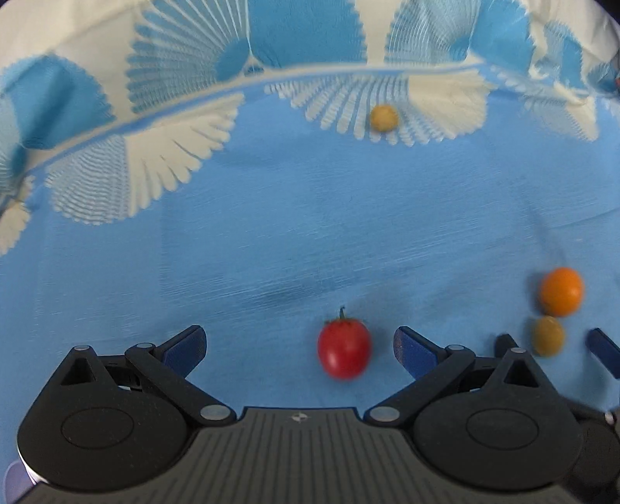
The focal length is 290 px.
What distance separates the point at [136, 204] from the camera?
21 centimetres.
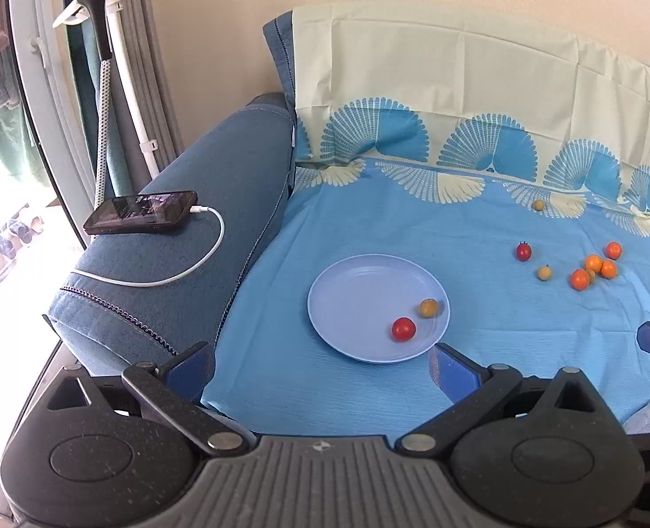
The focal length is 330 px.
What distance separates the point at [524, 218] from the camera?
59 centimetres.
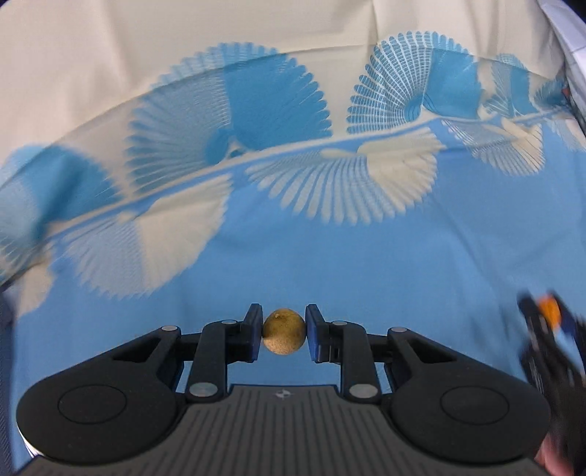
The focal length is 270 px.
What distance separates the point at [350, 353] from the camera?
8 centimetres.
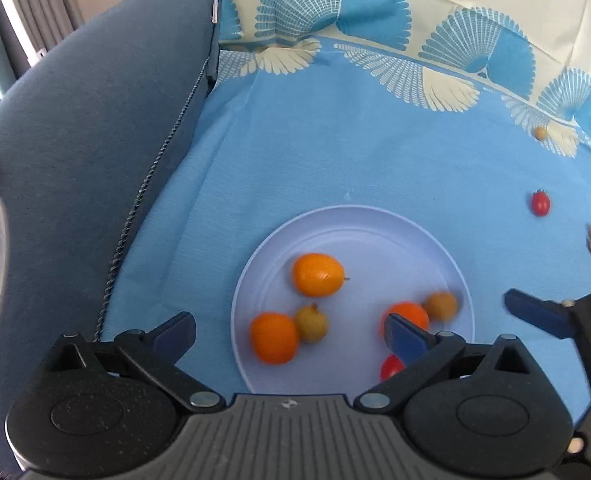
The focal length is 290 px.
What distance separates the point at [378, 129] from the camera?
32 centimetres.
